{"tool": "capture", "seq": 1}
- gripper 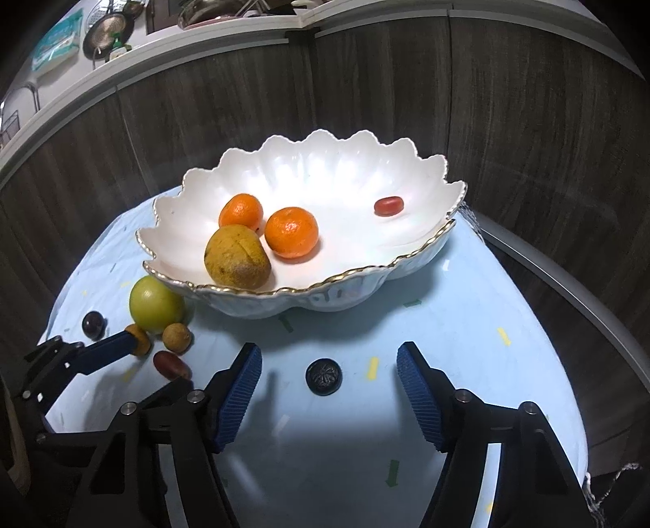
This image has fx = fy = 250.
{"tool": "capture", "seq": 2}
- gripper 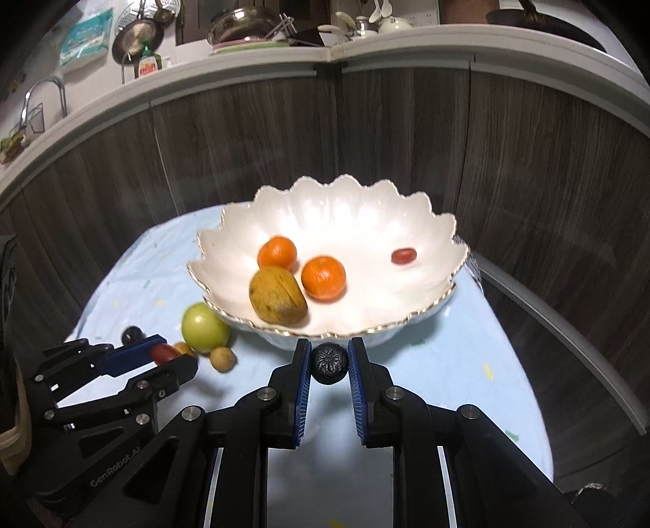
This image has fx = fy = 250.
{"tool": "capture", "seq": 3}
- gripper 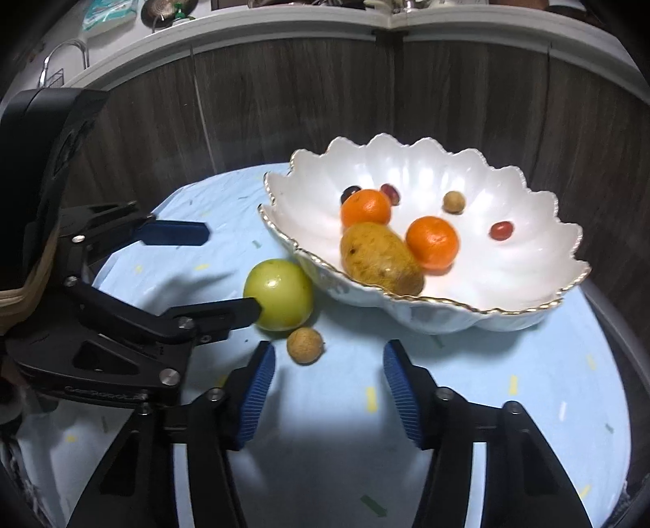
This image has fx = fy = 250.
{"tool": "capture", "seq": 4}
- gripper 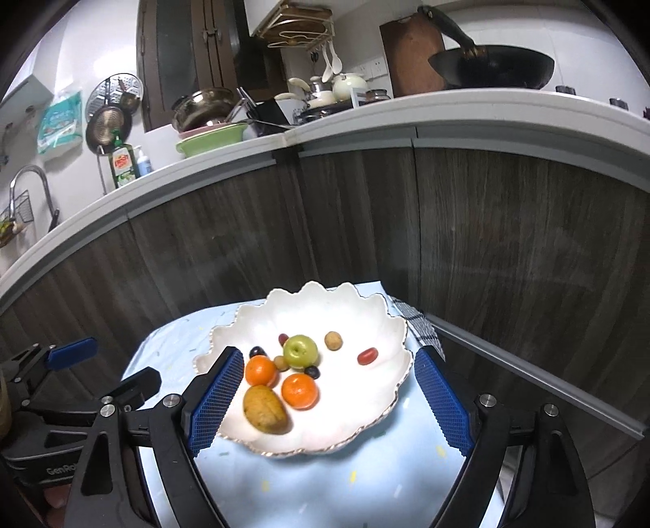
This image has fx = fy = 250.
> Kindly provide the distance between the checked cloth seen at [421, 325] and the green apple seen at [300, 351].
0.199 meters.
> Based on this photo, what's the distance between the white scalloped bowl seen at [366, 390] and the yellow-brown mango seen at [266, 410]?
0.124 meters.
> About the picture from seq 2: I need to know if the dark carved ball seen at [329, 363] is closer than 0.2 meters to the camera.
Yes.
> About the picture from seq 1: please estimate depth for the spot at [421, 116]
0.324 meters.
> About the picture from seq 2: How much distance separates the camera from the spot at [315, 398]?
0.182 meters.
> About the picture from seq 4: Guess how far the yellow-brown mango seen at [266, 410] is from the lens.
0.252 meters.
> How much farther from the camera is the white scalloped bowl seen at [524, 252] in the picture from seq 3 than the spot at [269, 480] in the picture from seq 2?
0.056 meters.
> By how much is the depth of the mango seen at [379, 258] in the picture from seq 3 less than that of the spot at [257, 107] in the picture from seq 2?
0.302 meters.
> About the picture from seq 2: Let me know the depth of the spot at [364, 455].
0.143 meters.
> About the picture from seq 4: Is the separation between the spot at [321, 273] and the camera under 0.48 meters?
No.
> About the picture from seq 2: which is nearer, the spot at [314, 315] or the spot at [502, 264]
The spot at [314, 315].
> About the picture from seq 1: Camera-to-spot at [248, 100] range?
0.439 meters.
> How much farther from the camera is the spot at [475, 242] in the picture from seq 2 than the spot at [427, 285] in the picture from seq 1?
0.200 meters.
